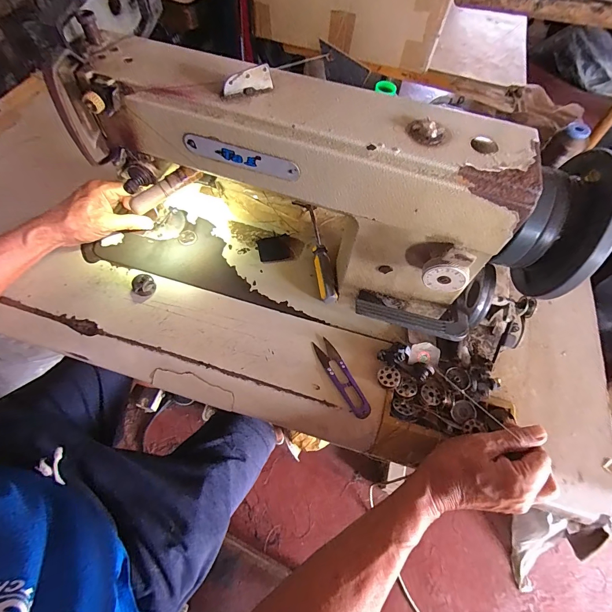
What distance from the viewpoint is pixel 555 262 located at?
0.297 metres

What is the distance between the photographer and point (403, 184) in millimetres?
271

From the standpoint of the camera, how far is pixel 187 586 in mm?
433

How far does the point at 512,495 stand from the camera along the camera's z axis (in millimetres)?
293

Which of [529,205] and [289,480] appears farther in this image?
[289,480]

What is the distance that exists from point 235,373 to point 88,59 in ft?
1.060

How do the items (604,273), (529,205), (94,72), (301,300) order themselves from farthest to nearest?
(604,273)
(301,300)
(94,72)
(529,205)

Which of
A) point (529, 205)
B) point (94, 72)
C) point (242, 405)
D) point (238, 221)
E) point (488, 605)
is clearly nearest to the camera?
point (529, 205)

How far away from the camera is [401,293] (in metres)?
0.390

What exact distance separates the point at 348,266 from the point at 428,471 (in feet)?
0.731

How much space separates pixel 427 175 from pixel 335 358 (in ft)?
0.727

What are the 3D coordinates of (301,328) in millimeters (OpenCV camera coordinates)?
(-5, 29, 419)

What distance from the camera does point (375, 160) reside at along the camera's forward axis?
0.870ft

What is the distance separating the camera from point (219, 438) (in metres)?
0.505

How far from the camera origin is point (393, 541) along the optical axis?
303mm

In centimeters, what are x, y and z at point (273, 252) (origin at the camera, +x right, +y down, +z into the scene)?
(-4.6, -7.5, 47.3)

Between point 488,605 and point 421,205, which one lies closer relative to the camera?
point 421,205

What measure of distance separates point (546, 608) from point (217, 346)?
1.205 metres

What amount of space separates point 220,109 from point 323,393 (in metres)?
0.295

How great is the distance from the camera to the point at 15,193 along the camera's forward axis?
0.549 metres

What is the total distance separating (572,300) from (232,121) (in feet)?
1.609

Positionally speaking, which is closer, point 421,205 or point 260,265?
point 421,205

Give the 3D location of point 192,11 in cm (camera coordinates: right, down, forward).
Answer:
(-27.3, -70.7, 80.8)
